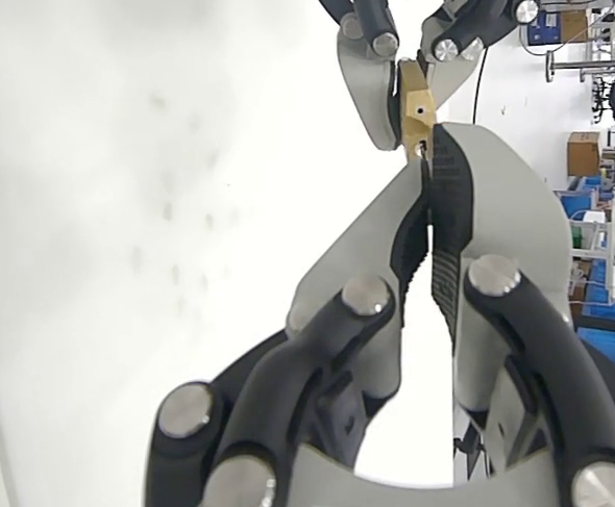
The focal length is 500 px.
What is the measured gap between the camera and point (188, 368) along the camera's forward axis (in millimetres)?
262

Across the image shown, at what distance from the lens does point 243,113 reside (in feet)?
0.856

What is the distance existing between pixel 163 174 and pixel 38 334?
0.253 ft

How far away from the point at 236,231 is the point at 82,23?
0.395 feet

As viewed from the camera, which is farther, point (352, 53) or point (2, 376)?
point (2, 376)

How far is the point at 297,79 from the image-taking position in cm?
28.7

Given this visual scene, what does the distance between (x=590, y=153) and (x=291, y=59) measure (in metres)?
5.356

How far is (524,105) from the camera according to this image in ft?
10.743

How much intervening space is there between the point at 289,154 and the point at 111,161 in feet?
0.352

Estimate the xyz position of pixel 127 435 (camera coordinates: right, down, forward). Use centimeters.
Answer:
(-7.7, 7.8, 24.2)

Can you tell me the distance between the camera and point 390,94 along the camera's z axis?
180 mm

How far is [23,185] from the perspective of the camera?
18.9 centimetres

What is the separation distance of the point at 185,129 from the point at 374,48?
106mm

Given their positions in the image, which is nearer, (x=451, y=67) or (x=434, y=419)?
(x=451, y=67)

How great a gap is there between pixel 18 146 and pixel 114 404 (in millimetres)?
113

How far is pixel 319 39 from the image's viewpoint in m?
0.296

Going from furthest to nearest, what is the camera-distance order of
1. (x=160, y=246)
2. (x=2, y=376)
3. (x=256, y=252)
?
1. (x=256, y=252)
2. (x=160, y=246)
3. (x=2, y=376)

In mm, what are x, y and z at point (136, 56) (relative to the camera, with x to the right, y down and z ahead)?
(-73, -82, 210)

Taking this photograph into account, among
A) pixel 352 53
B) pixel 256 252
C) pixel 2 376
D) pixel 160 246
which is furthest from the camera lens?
pixel 256 252

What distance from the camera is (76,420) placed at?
22.2 cm

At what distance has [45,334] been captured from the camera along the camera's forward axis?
0.205 metres

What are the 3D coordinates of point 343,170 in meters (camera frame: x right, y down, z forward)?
(0.023, -0.055, 0.338)
